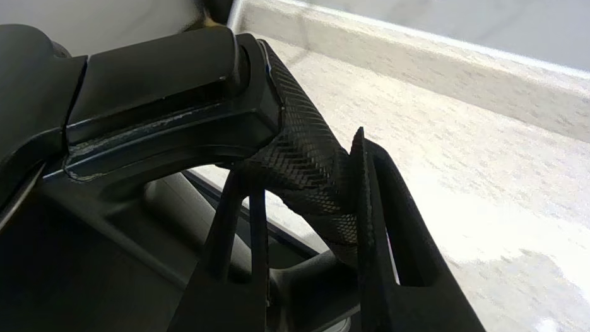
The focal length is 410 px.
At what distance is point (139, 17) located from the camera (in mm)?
410

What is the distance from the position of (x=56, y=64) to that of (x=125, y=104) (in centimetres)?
3.2

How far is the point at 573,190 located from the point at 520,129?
63 mm

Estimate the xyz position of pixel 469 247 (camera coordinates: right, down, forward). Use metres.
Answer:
(0.117, 0.055, 0.276)

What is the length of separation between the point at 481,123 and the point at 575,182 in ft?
0.27

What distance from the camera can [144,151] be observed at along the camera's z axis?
84mm

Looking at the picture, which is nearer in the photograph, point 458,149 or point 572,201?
point 572,201

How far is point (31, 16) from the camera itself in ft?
1.10

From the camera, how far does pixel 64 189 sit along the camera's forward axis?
0.270 feet

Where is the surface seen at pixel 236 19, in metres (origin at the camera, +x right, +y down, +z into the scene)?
(-0.064, -0.158, 0.436)

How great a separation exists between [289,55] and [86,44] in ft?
0.69

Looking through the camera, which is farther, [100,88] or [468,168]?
[468,168]

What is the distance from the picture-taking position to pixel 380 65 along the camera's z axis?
0.40 meters

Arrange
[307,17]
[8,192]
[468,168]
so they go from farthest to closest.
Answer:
[307,17] > [468,168] > [8,192]

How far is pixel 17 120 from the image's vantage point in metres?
0.08

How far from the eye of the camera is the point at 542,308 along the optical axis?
0.24 m

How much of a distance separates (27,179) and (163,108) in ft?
0.10

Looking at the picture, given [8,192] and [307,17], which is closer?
[8,192]

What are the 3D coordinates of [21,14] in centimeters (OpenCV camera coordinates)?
(-22.9, -12.7, 32.8)

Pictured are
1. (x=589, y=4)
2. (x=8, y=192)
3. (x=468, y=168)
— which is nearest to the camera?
(x=8, y=192)

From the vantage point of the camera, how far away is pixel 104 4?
0.38 meters

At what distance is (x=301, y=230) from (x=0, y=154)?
0.23 meters

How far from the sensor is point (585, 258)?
0.836 feet
